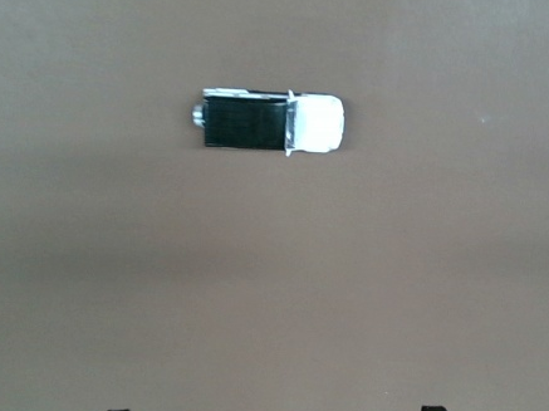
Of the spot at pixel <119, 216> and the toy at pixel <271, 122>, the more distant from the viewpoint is the spot at pixel <119, 216>.
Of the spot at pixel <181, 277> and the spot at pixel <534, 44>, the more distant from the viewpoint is the spot at pixel <181, 277>.
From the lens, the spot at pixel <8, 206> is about 50.0 cm away.
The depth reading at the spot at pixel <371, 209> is 48.6 cm.
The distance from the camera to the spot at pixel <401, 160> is 47.2 cm.
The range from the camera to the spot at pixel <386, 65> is 44.9 cm.
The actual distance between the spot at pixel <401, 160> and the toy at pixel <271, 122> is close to 13.8 cm.
